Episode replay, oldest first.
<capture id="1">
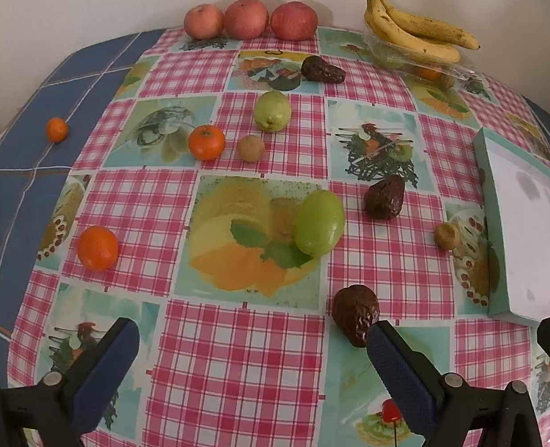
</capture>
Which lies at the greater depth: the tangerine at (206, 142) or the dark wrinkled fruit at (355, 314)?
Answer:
the tangerine
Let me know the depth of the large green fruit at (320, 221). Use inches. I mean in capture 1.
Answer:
7.8 inches
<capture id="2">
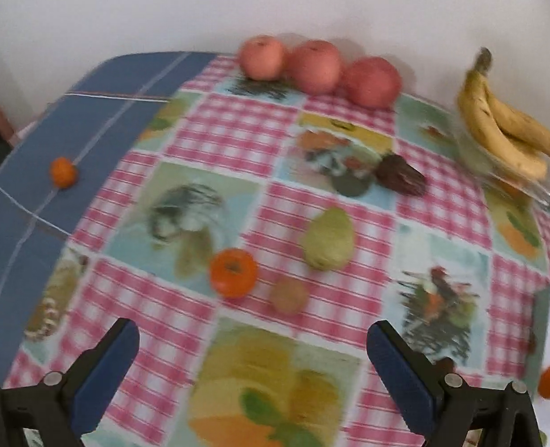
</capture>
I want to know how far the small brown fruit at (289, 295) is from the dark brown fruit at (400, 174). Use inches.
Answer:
5.8 inches
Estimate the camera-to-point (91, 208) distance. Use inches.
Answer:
9.4 inches
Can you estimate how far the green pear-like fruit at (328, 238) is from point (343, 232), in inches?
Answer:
0.5 inches
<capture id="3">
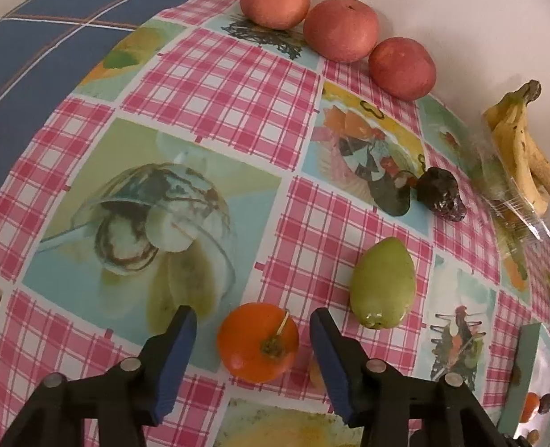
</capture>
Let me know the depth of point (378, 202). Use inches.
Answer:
7.3 inches
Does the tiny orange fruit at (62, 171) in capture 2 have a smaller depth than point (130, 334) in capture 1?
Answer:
no
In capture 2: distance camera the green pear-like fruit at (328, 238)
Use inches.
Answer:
7.6 inches
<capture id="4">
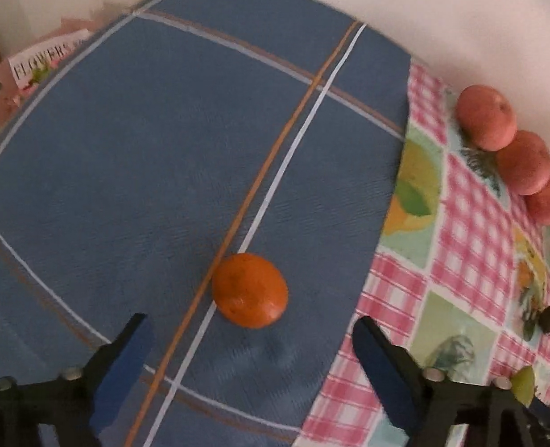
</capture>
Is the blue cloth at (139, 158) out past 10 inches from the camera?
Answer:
no
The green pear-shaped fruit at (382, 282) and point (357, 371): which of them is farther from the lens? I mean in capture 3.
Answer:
the green pear-shaped fruit at (382, 282)
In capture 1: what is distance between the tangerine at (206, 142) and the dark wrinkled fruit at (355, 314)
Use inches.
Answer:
7.6 inches
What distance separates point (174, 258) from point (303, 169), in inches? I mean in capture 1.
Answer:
5.7 inches
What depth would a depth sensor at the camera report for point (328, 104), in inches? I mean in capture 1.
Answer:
11.8 inches
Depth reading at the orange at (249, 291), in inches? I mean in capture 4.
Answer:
4.3 inches
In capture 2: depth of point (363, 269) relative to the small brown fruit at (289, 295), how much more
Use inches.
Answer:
1.3 inches
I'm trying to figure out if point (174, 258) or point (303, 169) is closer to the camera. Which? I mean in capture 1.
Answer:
point (174, 258)
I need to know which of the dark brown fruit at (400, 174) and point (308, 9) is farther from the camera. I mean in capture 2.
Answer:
point (308, 9)
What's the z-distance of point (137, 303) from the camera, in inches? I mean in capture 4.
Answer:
4.8 inches
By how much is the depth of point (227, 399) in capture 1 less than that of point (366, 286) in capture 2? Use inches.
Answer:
1.8 inches
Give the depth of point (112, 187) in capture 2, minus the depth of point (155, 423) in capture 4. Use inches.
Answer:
5.8 inches
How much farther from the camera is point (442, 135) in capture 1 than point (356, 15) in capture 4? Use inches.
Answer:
1.5 inches
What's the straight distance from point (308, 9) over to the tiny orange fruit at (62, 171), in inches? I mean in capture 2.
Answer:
15.7 inches
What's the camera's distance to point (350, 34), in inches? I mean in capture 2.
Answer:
13.1 inches
